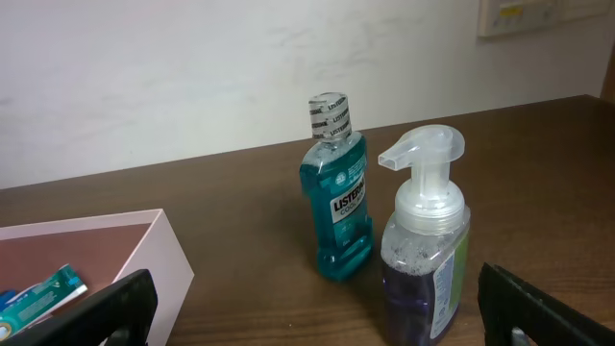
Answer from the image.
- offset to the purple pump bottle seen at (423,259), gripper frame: 7.1 cm right, 5.6 cm down and 7.8 cm forward.
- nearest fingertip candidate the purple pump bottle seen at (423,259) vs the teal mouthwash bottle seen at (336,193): The purple pump bottle.
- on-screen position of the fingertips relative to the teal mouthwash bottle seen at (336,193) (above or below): Below.
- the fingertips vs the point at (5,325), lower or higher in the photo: Higher.
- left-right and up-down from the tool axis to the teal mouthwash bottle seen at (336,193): 2.6 cm right and 5.4 cm down.
